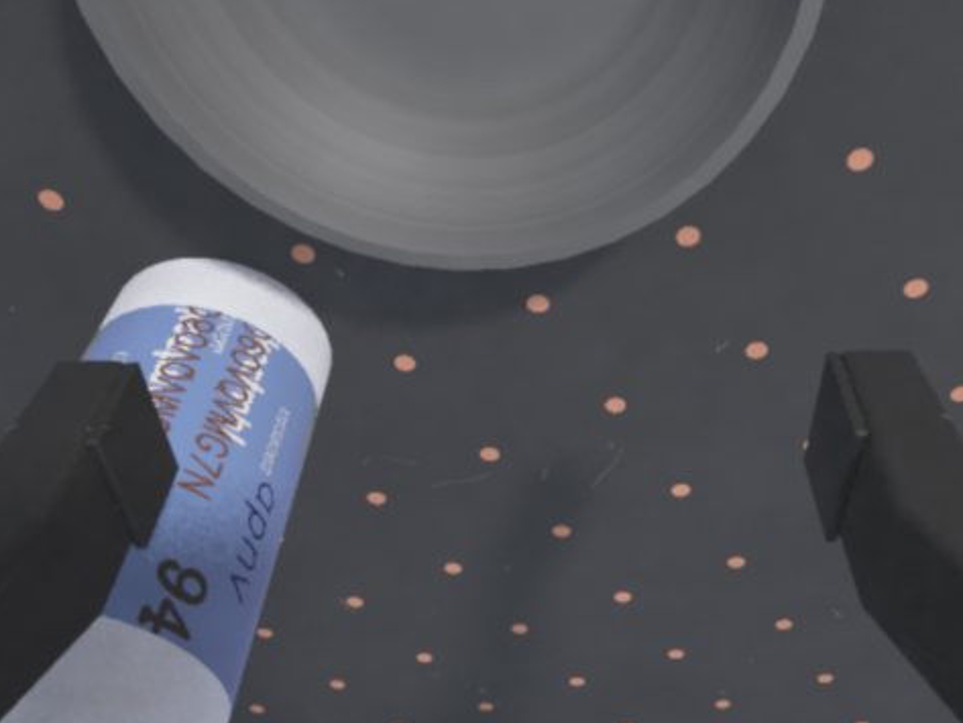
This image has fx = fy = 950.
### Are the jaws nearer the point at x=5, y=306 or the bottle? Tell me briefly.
Go with the bottle.

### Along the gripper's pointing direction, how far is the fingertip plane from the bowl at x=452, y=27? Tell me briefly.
6.1 centimeters ahead.

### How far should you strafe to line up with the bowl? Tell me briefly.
I'd say 0.7 centimeters left.

